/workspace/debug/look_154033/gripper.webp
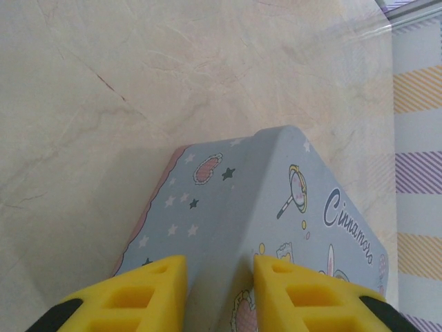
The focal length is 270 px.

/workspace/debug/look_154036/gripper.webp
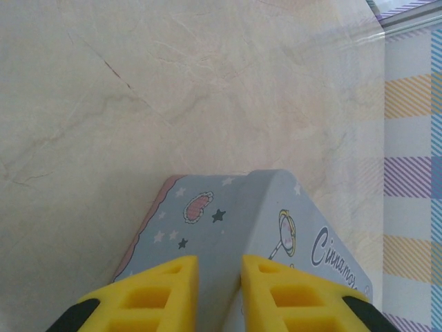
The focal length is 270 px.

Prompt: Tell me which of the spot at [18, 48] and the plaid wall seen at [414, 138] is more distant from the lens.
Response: the plaid wall seen at [414, 138]

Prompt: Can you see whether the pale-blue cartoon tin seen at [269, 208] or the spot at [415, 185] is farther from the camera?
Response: the spot at [415, 185]

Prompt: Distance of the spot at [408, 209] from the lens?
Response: roughly 58.5 centimeters

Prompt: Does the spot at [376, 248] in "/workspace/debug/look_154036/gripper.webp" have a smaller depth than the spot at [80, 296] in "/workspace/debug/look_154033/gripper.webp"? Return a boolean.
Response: false

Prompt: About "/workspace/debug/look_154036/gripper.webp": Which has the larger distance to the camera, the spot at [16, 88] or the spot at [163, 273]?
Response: the spot at [16, 88]

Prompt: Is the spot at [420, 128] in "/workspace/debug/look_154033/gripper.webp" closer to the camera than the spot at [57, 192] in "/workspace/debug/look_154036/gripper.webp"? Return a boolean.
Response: false

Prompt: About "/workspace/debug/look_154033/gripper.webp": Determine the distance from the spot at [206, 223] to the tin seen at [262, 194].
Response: roughly 2.7 centimeters

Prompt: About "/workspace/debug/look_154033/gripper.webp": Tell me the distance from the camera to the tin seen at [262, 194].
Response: roughly 9.8 centimeters

